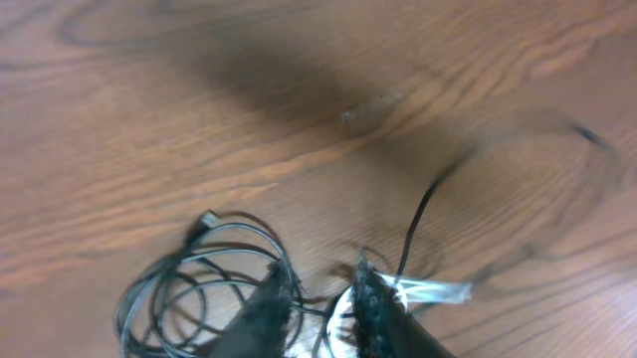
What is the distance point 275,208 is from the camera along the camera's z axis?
35.2cm

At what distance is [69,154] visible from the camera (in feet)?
1.094

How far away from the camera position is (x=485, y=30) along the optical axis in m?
0.432

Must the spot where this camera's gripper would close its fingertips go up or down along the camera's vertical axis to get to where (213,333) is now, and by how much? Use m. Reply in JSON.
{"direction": "down", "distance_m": 0.121}

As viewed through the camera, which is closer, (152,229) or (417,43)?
(152,229)

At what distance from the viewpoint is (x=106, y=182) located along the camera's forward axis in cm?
33.4

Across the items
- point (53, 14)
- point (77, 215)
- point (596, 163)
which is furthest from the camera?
point (596, 163)

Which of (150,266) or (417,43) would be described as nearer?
(150,266)

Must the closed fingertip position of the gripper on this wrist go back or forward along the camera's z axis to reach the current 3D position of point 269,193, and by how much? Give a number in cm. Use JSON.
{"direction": "forward", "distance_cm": 25.9}

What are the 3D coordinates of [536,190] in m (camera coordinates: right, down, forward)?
(0.276, 0.016, 0.399)

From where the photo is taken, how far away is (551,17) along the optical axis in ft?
1.481

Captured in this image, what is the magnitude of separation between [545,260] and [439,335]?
0.532 feet

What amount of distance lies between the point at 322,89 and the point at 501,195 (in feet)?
0.826

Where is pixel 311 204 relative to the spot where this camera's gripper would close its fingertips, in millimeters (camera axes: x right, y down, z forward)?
(-5, -5, 263)

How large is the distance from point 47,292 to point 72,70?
233mm

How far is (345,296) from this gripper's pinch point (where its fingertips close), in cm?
26.8

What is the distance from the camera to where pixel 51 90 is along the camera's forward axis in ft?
1.124

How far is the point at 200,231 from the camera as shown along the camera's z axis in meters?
0.337

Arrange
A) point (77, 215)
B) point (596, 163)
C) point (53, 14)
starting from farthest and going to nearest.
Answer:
point (596, 163) > point (53, 14) > point (77, 215)

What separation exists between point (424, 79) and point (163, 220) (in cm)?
34.7

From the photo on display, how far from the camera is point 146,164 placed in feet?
1.123

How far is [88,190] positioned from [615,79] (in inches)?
26.77

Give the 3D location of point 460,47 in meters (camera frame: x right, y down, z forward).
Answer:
(0.190, -0.171, 0.421)

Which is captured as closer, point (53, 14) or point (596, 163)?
point (53, 14)

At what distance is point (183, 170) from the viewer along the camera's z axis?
346mm

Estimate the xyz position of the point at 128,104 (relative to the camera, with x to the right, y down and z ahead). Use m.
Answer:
(-0.204, -0.080, 0.351)

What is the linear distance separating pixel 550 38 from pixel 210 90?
1.519 ft
